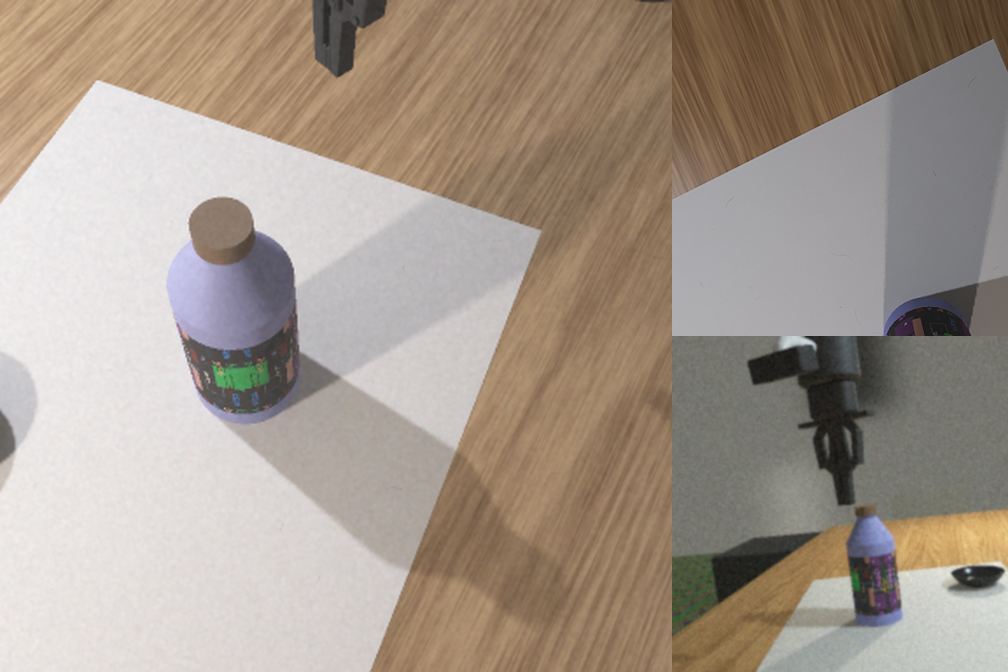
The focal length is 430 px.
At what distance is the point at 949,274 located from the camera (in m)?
0.316

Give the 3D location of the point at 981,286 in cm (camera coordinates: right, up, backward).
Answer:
(10.7, -9.0, -31.6)

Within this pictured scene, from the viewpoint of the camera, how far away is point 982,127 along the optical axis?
11.60 inches

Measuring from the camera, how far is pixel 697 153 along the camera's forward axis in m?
0.312

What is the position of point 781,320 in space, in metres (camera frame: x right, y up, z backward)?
(-0.044, -0.117, -0.331)

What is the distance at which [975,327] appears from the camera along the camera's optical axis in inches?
12.67

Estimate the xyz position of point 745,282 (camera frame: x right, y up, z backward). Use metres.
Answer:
(-0.071, -0.086, -0.327)

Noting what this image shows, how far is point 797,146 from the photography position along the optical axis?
30.6 centimetres

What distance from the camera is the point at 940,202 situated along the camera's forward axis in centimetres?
30.6

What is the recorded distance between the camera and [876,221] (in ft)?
1.024

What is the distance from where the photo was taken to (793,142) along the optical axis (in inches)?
12.03

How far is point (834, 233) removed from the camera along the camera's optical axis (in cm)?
31.6

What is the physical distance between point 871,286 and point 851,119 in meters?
0.125
